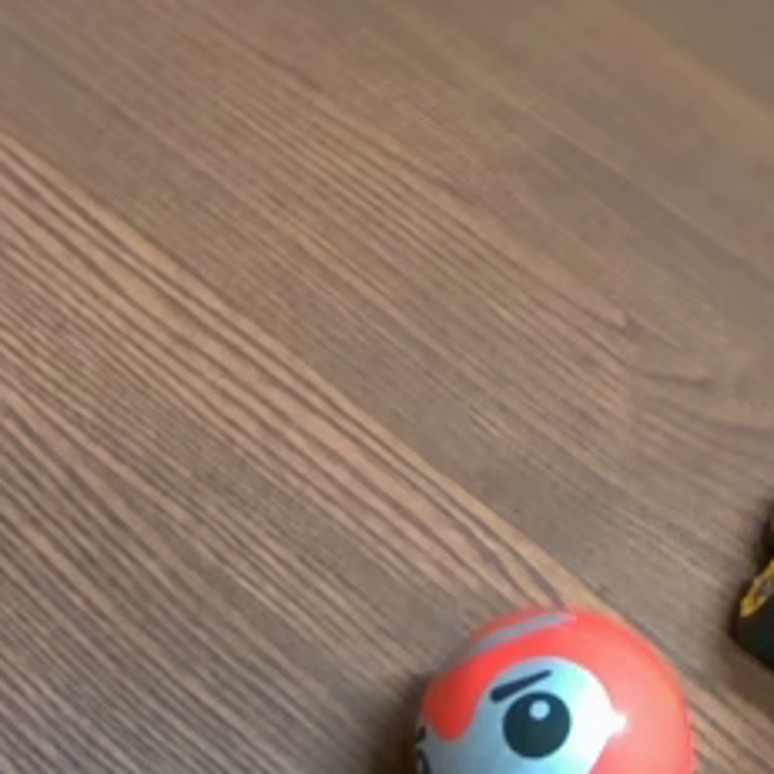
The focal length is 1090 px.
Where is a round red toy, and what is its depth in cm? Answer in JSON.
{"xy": [557, 735], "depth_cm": 20.7}
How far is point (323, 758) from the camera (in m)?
0.240
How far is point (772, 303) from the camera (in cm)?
46.1
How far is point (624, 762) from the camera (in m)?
0.209
